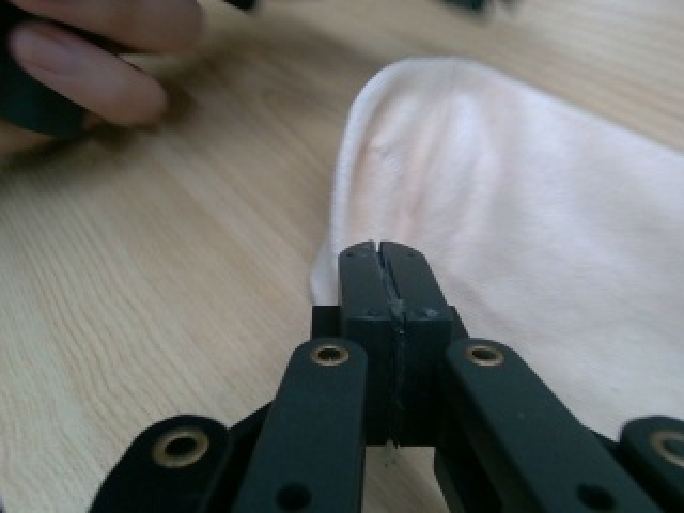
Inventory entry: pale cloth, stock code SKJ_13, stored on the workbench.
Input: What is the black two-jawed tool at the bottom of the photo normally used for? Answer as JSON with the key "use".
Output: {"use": "gripping and picking up objects"}
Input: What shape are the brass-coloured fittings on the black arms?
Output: Round, like rings
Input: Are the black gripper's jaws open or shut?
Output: The gripper's jaws are shut.
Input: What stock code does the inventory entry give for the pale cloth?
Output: The stock code for the pale cloth is SKJ_13.
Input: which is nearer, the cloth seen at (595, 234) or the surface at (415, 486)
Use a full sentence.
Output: The nearer to the camera, of the cloth seen at (595, 234) and the surface at (415, 486), is the surface at (415, 486).
